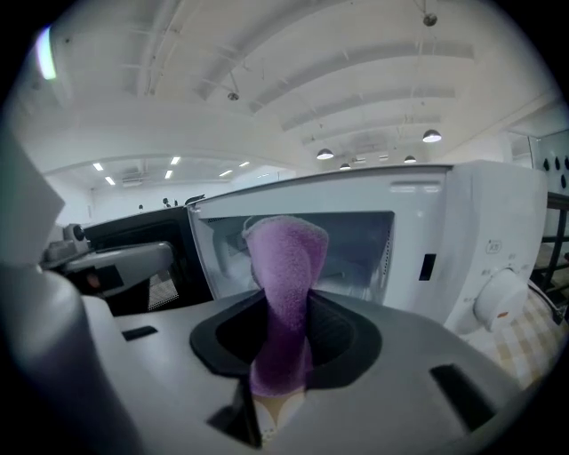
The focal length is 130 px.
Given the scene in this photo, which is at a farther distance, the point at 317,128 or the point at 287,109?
the point at 317,128

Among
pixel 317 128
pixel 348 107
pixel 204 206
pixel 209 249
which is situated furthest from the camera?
pixel 317 128

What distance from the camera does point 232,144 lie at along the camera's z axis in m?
3.363

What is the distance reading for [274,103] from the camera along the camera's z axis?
118.94 inches

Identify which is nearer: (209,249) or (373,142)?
(209,249)

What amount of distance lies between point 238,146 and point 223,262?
4.209 m

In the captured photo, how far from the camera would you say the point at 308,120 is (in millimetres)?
3882

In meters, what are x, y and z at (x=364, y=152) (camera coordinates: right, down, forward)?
(3.824, -3.420, 5.417)

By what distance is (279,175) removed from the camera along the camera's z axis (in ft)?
22.694

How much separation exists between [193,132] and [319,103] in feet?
11.690

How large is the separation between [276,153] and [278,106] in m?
1.717

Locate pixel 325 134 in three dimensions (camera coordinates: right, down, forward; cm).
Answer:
(163.9, -359.2, 469.2)

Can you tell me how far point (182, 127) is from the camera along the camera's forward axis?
2287 millimetres

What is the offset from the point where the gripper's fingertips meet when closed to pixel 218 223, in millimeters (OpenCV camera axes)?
(-130, -53, 152)

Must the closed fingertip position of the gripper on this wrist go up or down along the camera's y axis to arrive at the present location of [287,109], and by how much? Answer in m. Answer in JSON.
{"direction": "up", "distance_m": 3.534}

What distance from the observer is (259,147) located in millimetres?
4093

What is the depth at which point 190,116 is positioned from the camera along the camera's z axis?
2.321m

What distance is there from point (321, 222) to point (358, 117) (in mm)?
5281

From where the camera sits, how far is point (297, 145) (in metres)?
5.437

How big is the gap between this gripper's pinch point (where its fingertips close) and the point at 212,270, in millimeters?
209

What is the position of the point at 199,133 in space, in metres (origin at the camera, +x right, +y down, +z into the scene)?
(-2.131, -2.244, 2.628)

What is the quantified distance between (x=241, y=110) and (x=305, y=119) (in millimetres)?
2117

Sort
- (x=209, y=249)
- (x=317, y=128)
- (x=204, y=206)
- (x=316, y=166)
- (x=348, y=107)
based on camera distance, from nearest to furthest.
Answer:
(x=204, y=206)
(x=209, y=249)
(x=348, y=107)
(x=317, y=128)
(x=316, y=166)

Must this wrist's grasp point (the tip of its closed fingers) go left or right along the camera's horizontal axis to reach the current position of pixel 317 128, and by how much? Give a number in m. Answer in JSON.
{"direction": "right", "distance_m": 1.228}

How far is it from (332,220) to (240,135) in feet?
14.249

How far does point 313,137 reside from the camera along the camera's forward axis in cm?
492.4

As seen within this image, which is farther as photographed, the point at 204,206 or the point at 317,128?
the point at 317,128
